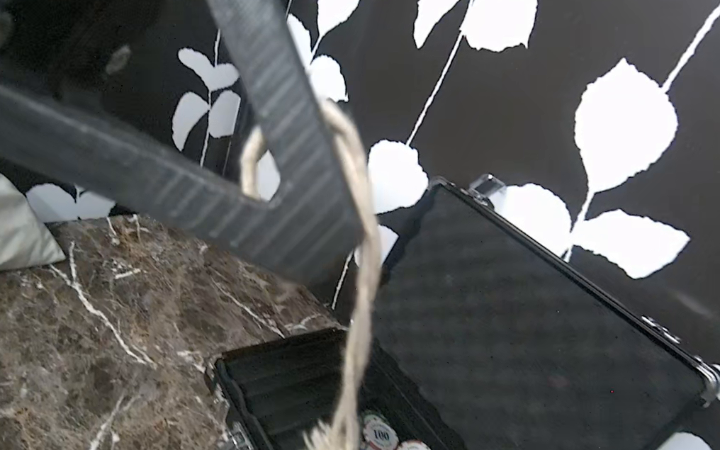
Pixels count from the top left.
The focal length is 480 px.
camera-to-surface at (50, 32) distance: 75 mm
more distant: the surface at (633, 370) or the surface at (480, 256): the surface at (480, 256)
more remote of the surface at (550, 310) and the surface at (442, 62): the surface at (442, 62)
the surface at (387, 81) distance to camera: 639 mm
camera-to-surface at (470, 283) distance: 535 mm
